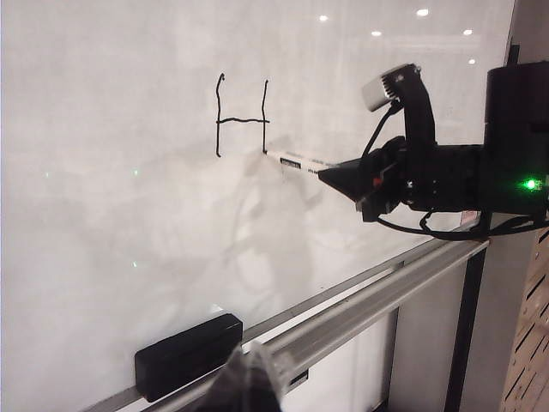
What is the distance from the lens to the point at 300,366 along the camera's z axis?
0.51m

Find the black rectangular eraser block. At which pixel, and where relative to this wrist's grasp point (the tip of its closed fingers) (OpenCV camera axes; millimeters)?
[190, 354], offset (-91, 123, 331)

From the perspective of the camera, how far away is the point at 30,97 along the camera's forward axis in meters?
0.29

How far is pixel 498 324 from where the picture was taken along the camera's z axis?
3.899 feet

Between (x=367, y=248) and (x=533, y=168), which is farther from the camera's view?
(x=367, y=248)

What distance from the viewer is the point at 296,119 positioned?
0.49 meters

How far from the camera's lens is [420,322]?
1.39 meters

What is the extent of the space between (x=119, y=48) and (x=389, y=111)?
23.5 cm

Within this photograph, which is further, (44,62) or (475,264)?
(475,264)

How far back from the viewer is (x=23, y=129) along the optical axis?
29.0 centimetres

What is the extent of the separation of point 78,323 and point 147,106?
20.7 cm

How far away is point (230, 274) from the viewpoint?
1.561 ft

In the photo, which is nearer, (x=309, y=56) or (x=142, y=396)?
(x=142, y=396)

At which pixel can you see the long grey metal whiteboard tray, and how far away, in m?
(360,305), 0.672 m

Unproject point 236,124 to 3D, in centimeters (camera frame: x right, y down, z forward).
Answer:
(-5.0, -9.1, 42.6)

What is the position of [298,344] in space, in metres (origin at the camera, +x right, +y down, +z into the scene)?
(0.023, 0.197, 0.560)

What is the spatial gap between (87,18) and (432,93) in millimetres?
606

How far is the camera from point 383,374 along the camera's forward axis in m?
1.55

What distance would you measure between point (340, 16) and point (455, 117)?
1.420ft
